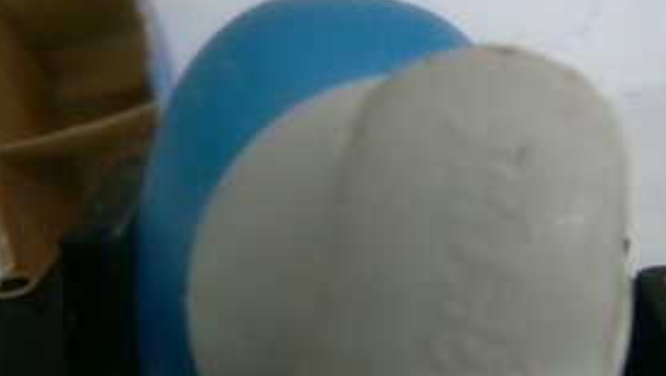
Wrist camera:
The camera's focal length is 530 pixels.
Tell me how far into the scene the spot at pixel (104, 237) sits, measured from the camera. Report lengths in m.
0.075 metres.

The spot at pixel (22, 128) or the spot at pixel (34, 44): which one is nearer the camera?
The spot at pixel (22, 128).

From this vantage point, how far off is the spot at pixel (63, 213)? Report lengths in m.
0.346 metres.

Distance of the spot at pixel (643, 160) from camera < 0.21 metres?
No.

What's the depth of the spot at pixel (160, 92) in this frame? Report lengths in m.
0.273 metres.

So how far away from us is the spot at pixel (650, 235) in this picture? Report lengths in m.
0.499 metres.

